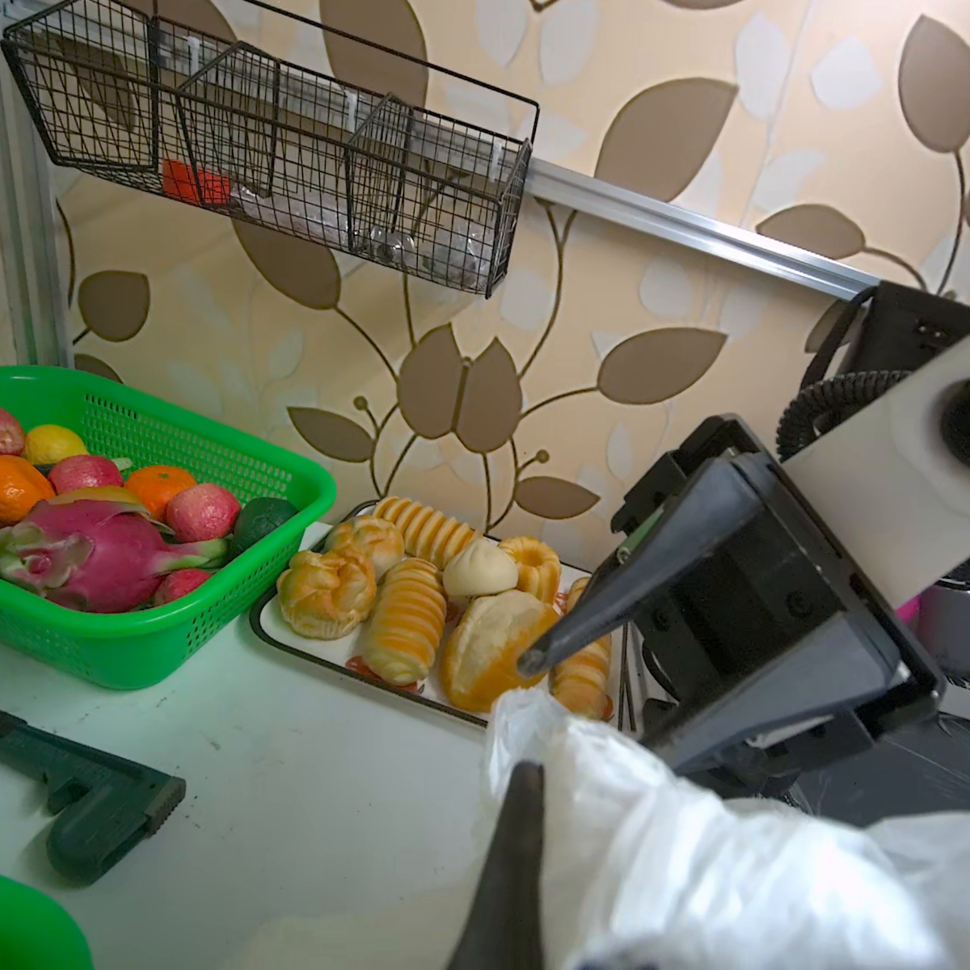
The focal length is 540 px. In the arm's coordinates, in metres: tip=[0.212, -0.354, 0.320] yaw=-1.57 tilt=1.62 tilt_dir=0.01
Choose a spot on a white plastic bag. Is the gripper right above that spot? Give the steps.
White plastic bag: at (681, 880)
Going straight down, the gripper lands at: (549, 796)
Error right in the picture ≈ 0.011 m
Error up in the picture ≈ -0.025 m
Picture right, in the arm's axes = (cos(yaw), sin(yaw)) = (cos(-1.57), sin(-1.57)) = (0.001, -1.000)
Picture up, in the arm's axes = (-sin(yaw), cos(yaw)) = (1.000, 0.001)
Move = error right · picture right + error up · picture up = 0.011 · (0.001, -1.000) + (-0.025) · (1.000, 0.001) = (-0.025, -0.011) m
New position = tip + move = (0.212, -0.354) + (-0.025, -0.011) = (0.187, -0.365) m
Distance to move = √((-0.025)² + (-0.011)²) = 0.027 m
Lined up (within 0.02 m)? 0.027 ≥ 0.02, so no
